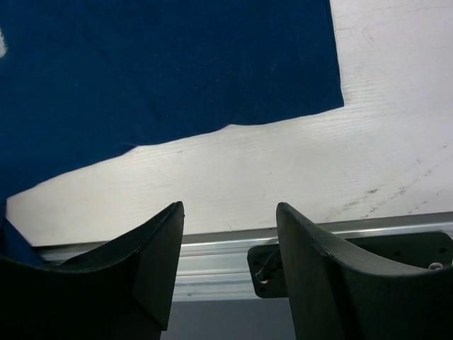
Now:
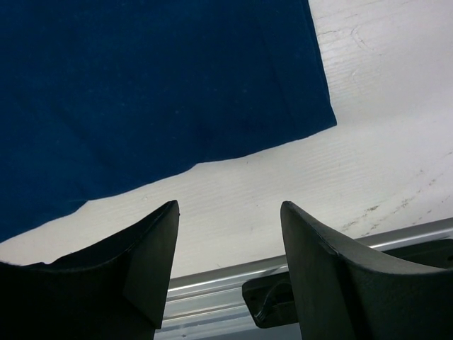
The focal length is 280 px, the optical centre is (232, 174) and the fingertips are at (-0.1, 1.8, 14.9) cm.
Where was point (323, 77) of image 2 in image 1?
[336, 65]
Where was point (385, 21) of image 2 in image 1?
[391, 24]
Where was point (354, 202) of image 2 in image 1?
[356, 182]
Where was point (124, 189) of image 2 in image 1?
[166, 140]
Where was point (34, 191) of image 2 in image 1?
[95, 132]
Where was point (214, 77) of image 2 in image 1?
[251, 55]
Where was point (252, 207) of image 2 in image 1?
[266, 174]
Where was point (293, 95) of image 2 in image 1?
[310, 77]
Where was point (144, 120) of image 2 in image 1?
[191, 83]
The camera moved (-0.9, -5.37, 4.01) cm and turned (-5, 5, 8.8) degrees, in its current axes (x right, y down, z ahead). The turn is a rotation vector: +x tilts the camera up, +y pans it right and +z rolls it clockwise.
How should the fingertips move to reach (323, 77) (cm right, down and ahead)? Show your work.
Same point in image 1: (336, 65)
Lens distortion: small
With the camera's turn undone = (336, 65) rotated by (5, -5, -8.8) degrees = (293, 26)
Shift in y = 26 - 77 = -51 px
Pixels from centre = 26 - 174 = -148 px
Depth = (focal length × move down - pixels from centre × move ahead) / shift = (280 × (-5.37) - (-148) × 4.01) / (-51) = (-1503.6 - (-593.48)) / (-51) = -910.12 / (-51) = 17.8 cm
Right of the camera = (x - centre x) × depth / focal length = (323 - 232) × 17.8 / 280 = 5.8 cm
Down from the camera = (y - centre y) × depth / focal length = (77 - 174) × 17.8 / 280 = -6.2 cm
Offset = (right, down, depth) - fingertips = (5.8, -6.2, 17.8) - (-0.1, 1.8, 14.9) = (5.9, -8.0, 2.9) cm
Between the fingers? no
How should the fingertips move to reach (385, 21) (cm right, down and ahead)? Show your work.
Same point in image 1: (391, 24)
Lens distortion: small
With the camera's turn undone = (391, 24) rotated by (5, -5, -8.8) degrees = (341, -23)
Shift in x = 341 - 385 = -44 px
Pixels from centre = 341 - 232 = 109 px
Depth = (focal length × move right - pixels from centre × move ahead) / shift = (280 × (-0.9) - 109 × 4.01) / (-44) = (-252 - 437.09) / (-44) = -689.09 / (-44) = 15.7 cm
Right of the camera ≈ 8.7 cm
Down from the camera ≈ -8.7 cm
Offset = (right, down, depth) - fingertips = (8.7, -8.7, 15.7) - (-0.1, 1.8, 14.9) = (8.8, -10.5, 0.8) cm
Between the fingers? no
